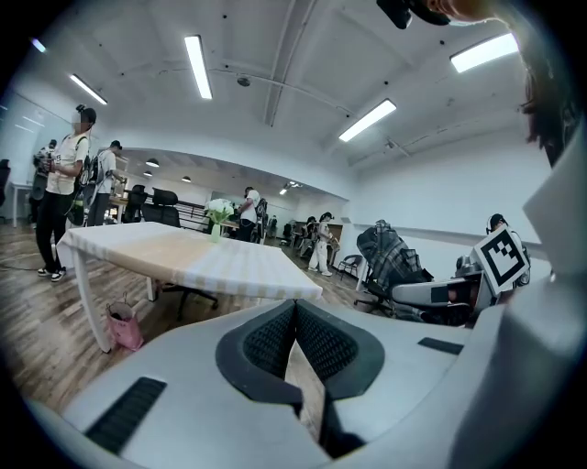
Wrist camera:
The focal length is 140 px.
**Question:** How far from the camera would you say the spot at (294, 124) is? Report lengths in feet.
**Answer:** 9.9 ft

**Question:** What's the distance from my viewpoint to the spot at (396, 187)? Report lengths in feet.
**Answer:** 9.0 ft

**Question:** how far away is the spot at (223, 267) from the spot at (370, 184)
Report lengths in feet.
**Answer:** 13.7 ft

**Question:** Please tell me the depth of the spot at (289, 113) as seen from the camera. Report lengths in feet.
**Answer:** 8.8 ft

**Question:** Checking: how far is the spot at (372, 155) from my camera right now? Report lengths in feet.
**Answer:** 10.0 ft

